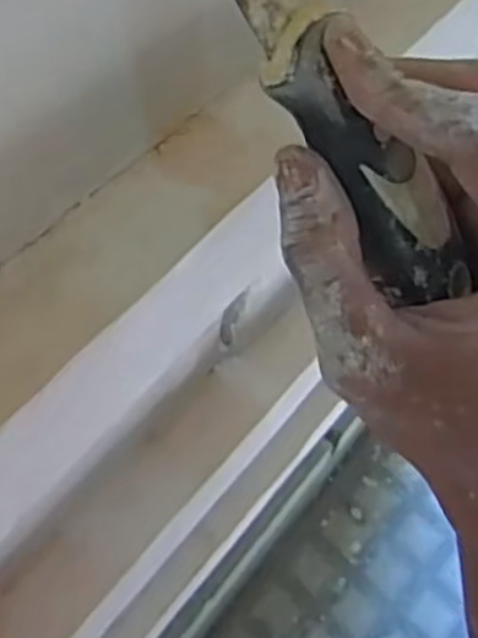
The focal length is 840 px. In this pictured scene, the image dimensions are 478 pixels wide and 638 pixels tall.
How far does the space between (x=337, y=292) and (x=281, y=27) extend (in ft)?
0.232

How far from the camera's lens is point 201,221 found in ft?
0.961

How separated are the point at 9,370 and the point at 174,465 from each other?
29.8cm

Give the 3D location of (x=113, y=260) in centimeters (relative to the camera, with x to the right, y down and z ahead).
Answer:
(-4.2, -2.0, 27.5)

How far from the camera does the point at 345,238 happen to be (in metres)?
0.225

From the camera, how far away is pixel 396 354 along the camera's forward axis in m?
0.231

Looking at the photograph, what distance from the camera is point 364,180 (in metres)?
0.226

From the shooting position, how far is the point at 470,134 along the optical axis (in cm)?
20.3

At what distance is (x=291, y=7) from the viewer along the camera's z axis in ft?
0.697

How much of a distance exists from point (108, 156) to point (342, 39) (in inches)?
4.21

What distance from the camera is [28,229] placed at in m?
0.273

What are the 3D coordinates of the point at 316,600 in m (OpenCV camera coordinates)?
(0.131, 0.489, 1.585)

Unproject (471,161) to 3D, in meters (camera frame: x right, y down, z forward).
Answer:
(0.056, -0.039, 0.206)

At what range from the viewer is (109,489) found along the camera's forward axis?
51.9 centimetres

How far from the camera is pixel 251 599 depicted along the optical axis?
161.0 centimetres

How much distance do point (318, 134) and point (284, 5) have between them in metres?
0.035
